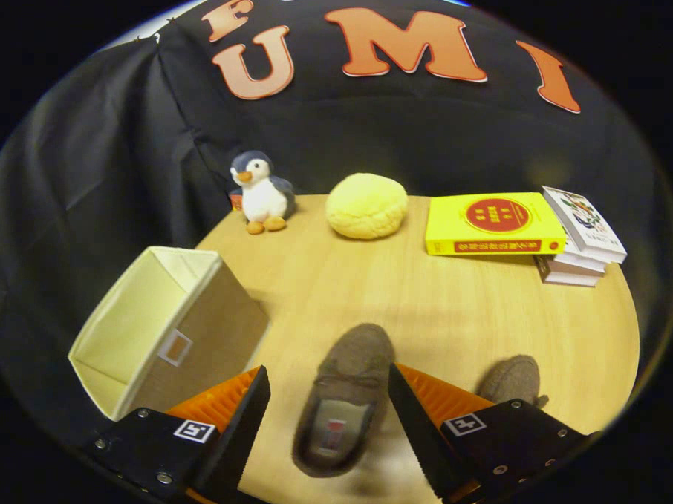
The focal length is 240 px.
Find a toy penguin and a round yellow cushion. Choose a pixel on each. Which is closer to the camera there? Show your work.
Toy penguin: at (261, 191), depth: about 55.3 cm
Round yellow cushion: at (367, 205), depth: about 44.0 cm
Compare the depths: 44.0 < 55.3
Closer to the camera: round yellow cushion
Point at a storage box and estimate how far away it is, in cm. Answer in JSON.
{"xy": [164, 332], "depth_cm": 19.7}
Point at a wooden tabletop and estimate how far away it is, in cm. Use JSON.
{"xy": [437, 313], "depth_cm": 34.4}
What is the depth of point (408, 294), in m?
0.383
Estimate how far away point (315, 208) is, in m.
0.642
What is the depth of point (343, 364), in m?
0.240
